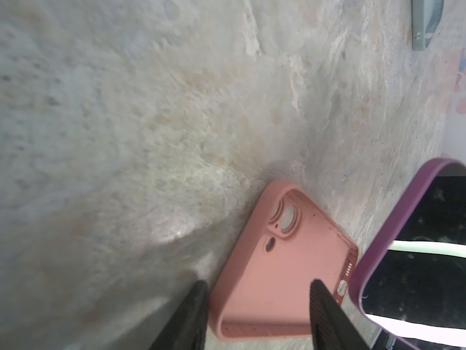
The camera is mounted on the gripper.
Question: To bring the pink phone case at [261, 290] to the purple-edged phone, is the motion to the right or to the left in the image? Format: JSON
Answer: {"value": "right"}

Question: Would the fingertips go beyond being level with the pink phone case at [261, 290] if the gripper moved 0.01 m the way it points? Format: JSON
Answer: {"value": false}

